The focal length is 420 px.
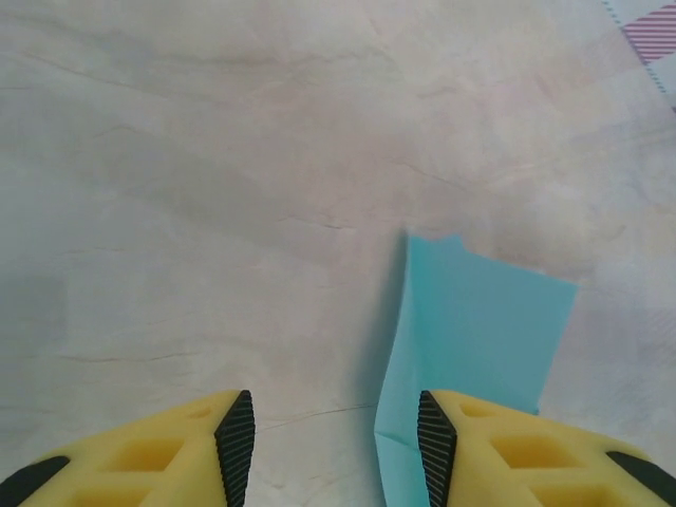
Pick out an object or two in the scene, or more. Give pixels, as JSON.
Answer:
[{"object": "folded blue sheet", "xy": [475, 326]}]

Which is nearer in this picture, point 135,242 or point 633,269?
point 135,242

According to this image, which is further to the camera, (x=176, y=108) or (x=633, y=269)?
(x=633, y=269)

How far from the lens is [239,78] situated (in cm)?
16.7

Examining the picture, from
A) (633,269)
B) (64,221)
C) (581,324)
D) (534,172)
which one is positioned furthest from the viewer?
(633,269)

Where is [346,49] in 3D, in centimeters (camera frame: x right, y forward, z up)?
(0.7, 20.6, 10.3)

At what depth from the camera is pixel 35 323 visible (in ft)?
0.387

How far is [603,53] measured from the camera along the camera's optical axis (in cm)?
43.6

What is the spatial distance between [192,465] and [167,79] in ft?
0.444

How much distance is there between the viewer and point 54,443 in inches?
4.63

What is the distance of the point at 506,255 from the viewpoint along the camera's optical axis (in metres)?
0.275

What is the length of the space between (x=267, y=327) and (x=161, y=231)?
0.054 metres

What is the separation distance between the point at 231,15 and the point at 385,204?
0.108 m

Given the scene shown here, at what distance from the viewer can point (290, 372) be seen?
0.547 feet

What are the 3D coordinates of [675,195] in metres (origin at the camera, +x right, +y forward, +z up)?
(0.456, 0.544, 0.078)

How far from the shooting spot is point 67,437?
120mm

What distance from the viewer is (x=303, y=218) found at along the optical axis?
7.05 inches

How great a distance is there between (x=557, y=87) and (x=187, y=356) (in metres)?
0.369
